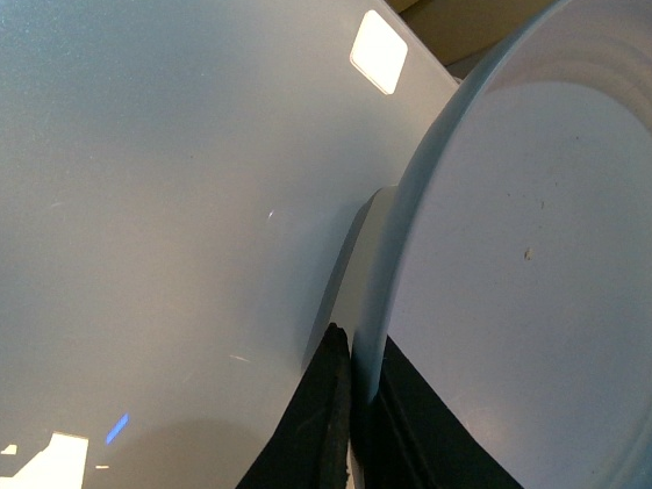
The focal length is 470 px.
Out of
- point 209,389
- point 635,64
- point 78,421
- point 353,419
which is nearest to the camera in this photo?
point 353,419

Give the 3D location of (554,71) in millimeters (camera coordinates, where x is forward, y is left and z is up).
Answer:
(133, -65, 49)

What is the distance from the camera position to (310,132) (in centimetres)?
49.1

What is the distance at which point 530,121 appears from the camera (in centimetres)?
13.4

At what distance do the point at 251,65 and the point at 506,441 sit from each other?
0.405m

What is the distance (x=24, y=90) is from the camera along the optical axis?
1.063 ft

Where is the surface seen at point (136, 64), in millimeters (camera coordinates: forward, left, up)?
(377, 158, 150)

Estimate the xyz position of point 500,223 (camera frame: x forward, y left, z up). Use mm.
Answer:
(133, -49, 6)

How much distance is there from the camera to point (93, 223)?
352 millimetres

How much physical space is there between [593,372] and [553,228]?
6.0cm

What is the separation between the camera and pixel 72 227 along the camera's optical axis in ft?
1.124

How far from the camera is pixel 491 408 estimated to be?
0.459ft

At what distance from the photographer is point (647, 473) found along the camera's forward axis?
0.181m

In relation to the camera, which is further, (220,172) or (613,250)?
(220,172)

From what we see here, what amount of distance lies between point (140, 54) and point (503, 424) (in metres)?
0.382

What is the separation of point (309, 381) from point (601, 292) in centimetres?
13.1

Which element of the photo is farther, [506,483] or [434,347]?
[434,347]

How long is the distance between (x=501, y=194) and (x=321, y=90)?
1.333 feet

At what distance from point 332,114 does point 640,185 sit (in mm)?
379

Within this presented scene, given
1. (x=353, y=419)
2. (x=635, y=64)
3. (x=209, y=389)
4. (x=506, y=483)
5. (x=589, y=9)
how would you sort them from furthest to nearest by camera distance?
(x=209, y=389) > (x=635, y=64) > (x=589, y=9) > (x=353, y=419) > (x=506, y=483)

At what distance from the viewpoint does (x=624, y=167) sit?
0.533 feet

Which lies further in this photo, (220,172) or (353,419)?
(220,172)

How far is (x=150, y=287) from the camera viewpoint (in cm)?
37.8
